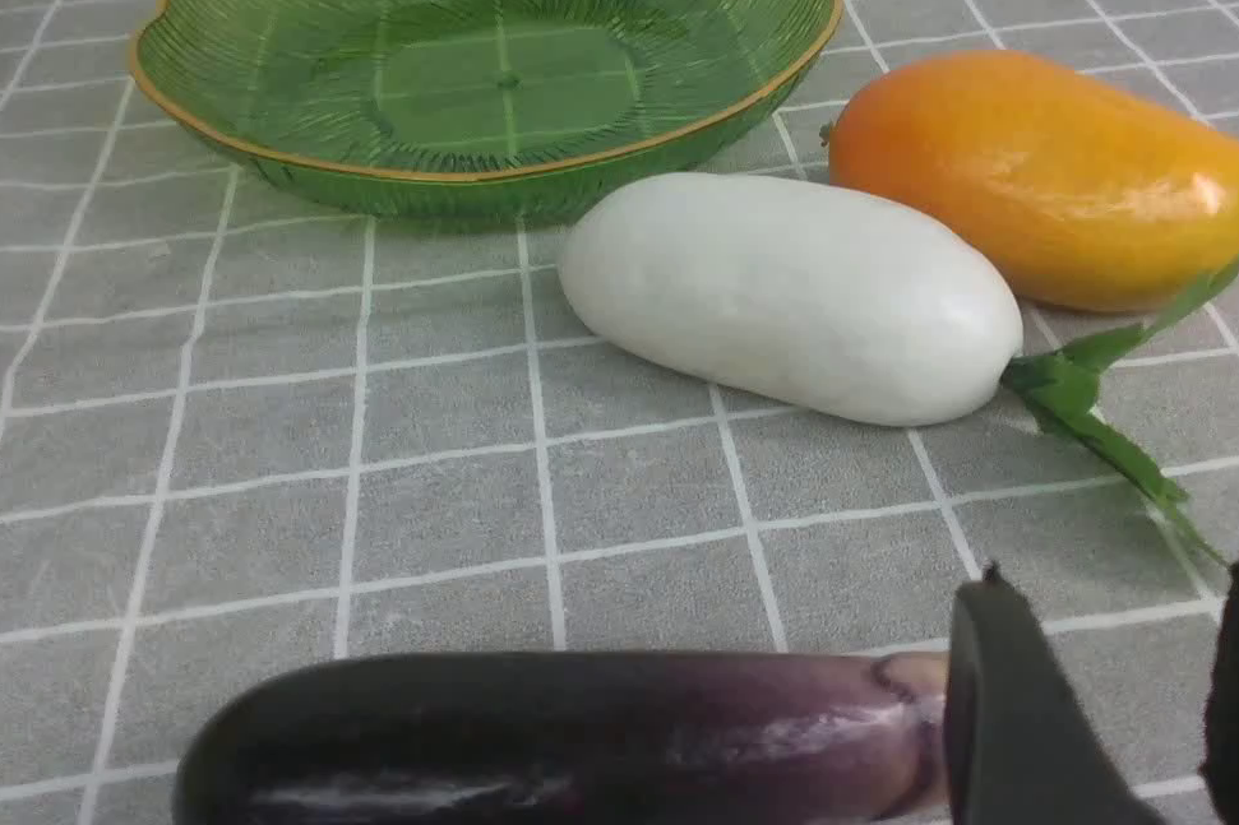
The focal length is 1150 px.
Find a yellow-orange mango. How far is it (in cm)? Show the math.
Location: (1054, 181)
Endpoints: (849, 102), (1236, 261)
Size in pixels = sqrt((1236 - 849)^2 + (261 - 102)^2) = 418 px
Actual size ≈ 11.2 cm
Depth = focal length * actual size / size in pixels = 1150 * 11.2 / 418 = 30.8 cm
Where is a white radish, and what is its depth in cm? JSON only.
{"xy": [798, 297], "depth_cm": 27.5}
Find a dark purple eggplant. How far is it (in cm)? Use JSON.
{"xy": [595, 736], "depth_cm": 18.6}
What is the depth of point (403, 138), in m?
0.413
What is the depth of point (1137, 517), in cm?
27.2
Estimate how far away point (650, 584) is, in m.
0.264
